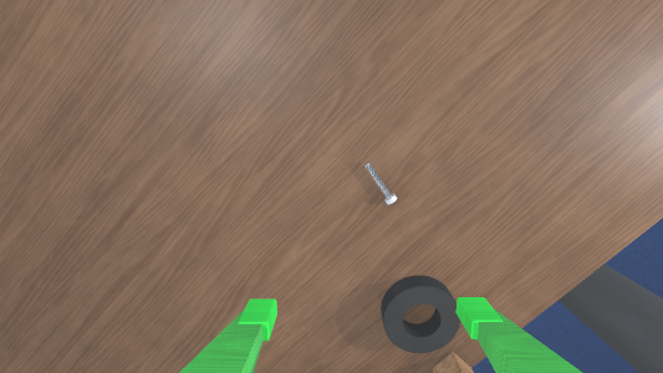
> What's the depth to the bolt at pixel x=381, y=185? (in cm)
27.2 centimeters
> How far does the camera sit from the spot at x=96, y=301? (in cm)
30.8 centimeters
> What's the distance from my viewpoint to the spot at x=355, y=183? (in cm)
27.9 centimeters
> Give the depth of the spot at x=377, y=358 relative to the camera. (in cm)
31.5 centimeters
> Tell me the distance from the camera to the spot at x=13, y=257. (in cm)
30.0 centimeters
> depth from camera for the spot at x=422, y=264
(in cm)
29.3 centimeters
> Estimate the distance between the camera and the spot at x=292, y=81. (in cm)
26.3 centimeters
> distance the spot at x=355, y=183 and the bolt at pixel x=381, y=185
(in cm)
2.1 centimeters
